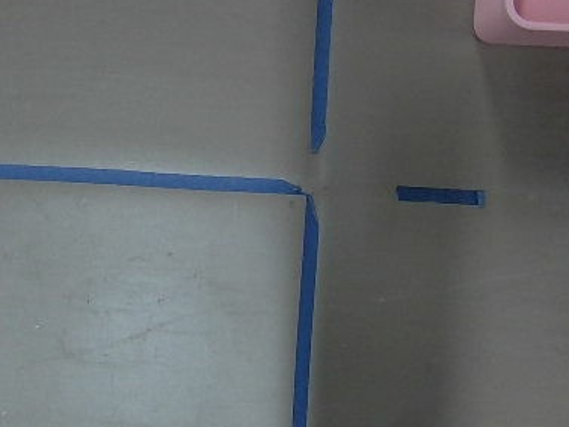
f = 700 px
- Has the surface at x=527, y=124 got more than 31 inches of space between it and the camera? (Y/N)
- N.
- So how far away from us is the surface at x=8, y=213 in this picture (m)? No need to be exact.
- Depth: 0.48 meters.
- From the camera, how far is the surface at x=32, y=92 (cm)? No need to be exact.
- Somewhere near 47 centimeters.
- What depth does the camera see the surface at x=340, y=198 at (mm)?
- Depth: 474 millimeters.
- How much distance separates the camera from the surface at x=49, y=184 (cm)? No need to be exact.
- About 48 centimeters from the camera.
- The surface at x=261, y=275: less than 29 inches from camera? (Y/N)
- Y.
